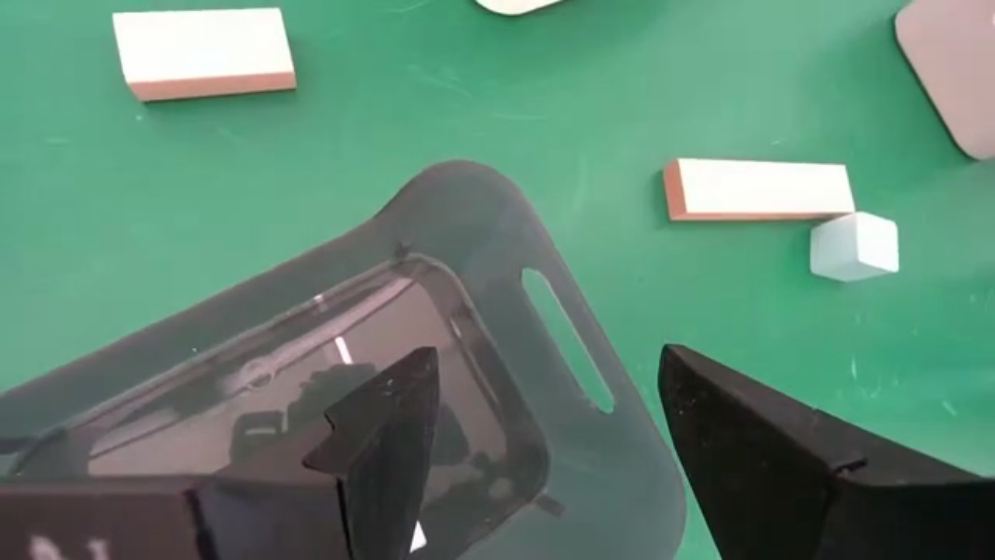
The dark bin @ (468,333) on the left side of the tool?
Yep.
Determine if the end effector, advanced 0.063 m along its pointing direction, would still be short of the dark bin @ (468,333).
Yep.
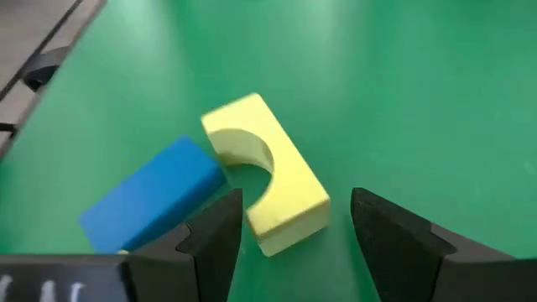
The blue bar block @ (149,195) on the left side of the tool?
Yep.
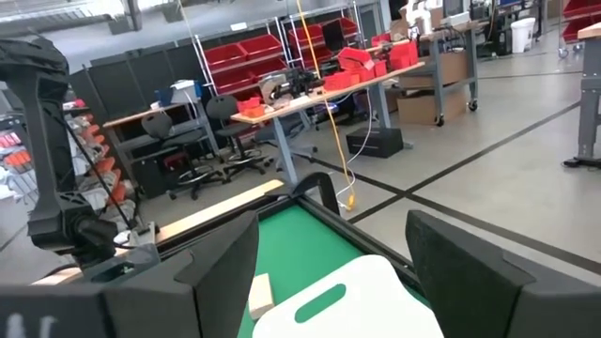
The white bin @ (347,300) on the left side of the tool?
Nope.
